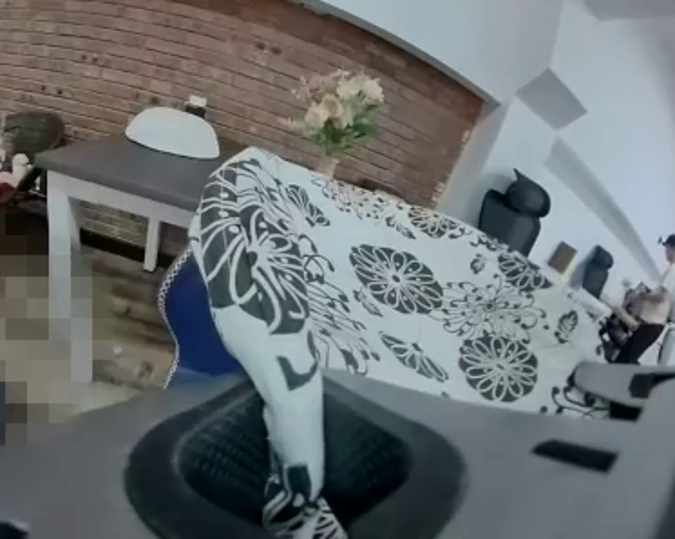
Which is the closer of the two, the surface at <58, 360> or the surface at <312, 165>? the surface at <58, 360>
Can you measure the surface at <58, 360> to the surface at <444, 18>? 1.983 m
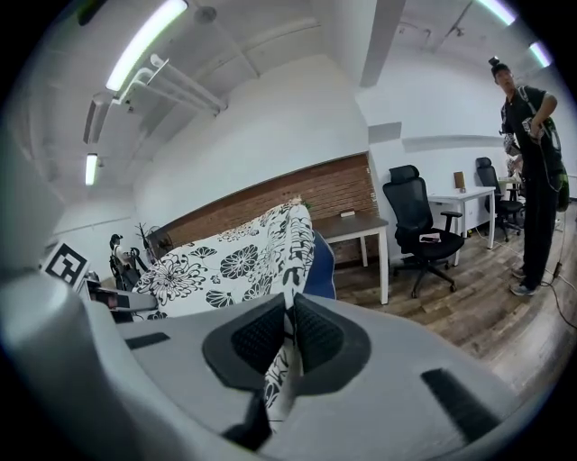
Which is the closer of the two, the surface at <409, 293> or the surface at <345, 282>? the surface at <409, 293>
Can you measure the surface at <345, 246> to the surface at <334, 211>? 0.502 m
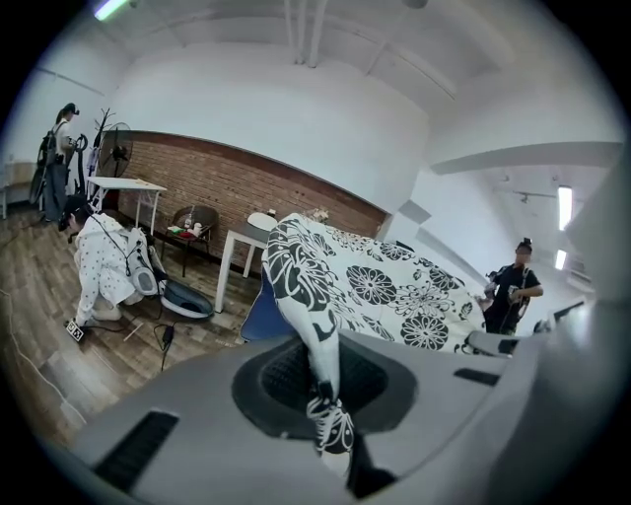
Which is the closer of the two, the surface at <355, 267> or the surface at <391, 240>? the surface at <355, 267>
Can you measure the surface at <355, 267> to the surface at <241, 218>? 1.746 m
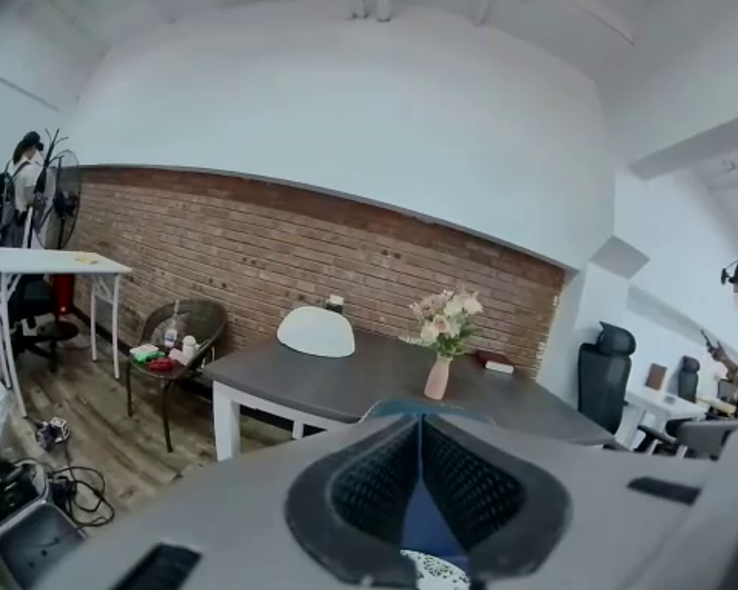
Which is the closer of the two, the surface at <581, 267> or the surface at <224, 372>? the surface at <224, 372>
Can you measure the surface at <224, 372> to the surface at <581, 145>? 2.046 m
